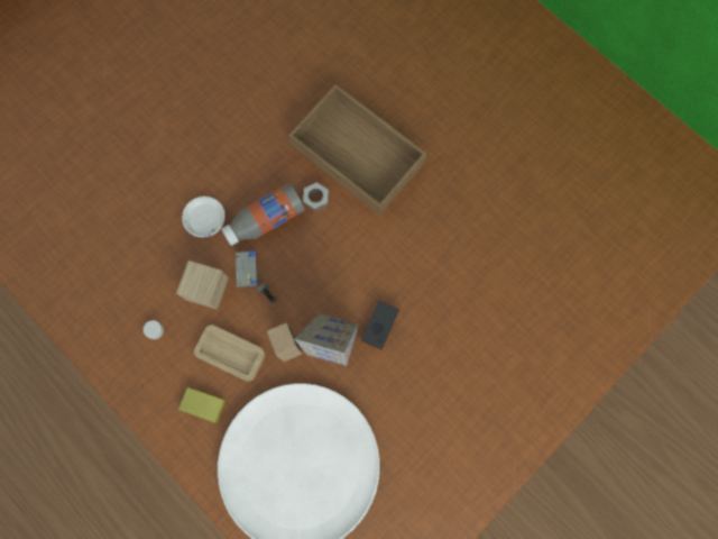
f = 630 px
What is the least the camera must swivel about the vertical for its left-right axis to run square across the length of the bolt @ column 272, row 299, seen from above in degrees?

About 43 deg

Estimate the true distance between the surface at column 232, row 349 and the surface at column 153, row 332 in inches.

About 4.9 inches

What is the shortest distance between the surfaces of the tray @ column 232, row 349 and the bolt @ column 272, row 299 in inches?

About 2.7 inches

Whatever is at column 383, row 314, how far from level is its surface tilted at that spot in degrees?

About 0 deg

